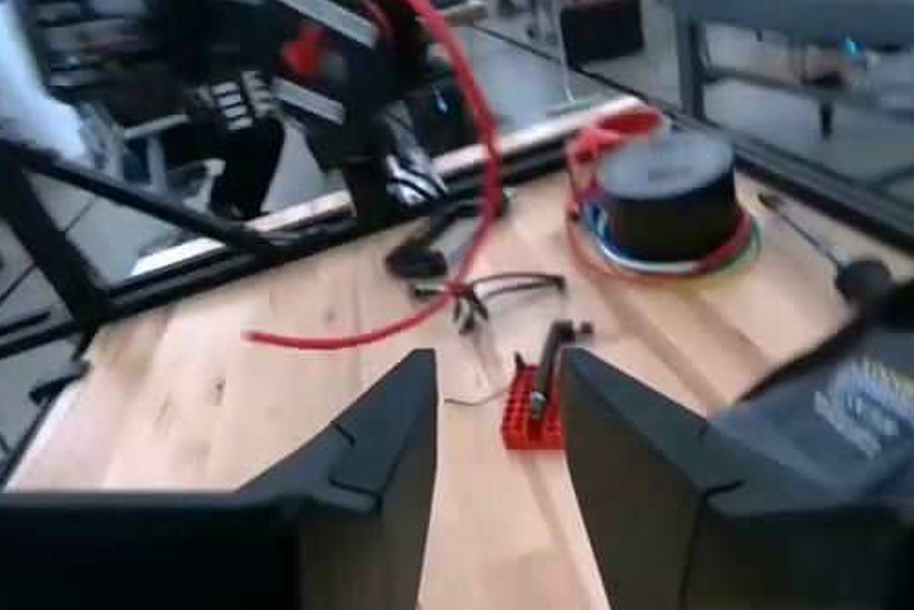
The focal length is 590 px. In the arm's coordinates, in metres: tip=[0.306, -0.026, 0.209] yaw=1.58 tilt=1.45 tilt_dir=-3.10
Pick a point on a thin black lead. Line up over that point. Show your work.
Thin black lead: pixel (503, 290)
Where the gripper would land: below the image
Offset right in the image ~ -0.009 m
Offset up in the image ~ 0.364 m
Image right, in the arm's axes = (cos(yaw), sin(yaw)) = (cos(1.58), sin(1.58)) = (-0.009, 1.000)
Image up, in the arm's axes = (-sin(yaw), cos(yaw)) = (-1.000, -0.009)
Move = offset right * image right + offset up * image up = -0.009 * (-0.009, 1.000) + 0.364 * (-1.000, -0.009) = (-0.364, -0.012) m
Goal = tip + move = (0.306, -0.026) + (-0.364, -0.012) = (-0.058, -0.038) m
Distance to move = sqrt((-0.364)**2 + (-0.012)**2) = 0.364 m
Already lined up (within 0.02 m)? 0.364 >= 0.02, so no
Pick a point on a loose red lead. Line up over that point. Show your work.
Loose red lead: pixel (406, 325)
Where the gripper would land: below the image
Offset right in the image ~ -0.098 m
Offset up in the image ~ 0.355 m
Image right, in the arm's axes = (cos(yaw), sin(yaw)) = (cos(1.58), sin(1.58)) = (-0.009, 1.000)
Image up, in the arm's axes = (-sin(yaw), cos(yaw)) = (-1.000, -0.009)
Move = offset right * image right + offset up * image up = -0.098 * (-0.009, 1.000) + 0.355 * (-1.000, -0.009) = (-0.354, -0.101) m
Goal = tip + move = (0.306, -0.026) + (-0.354, -0.101) = (-0.048, -0.127) m
Distance to move = sqrt((-0.354)**2 + (-0.101)**2) = 0.368 m
Already lined up (within 0.02 m)? 0.368 >= 0.02, so no
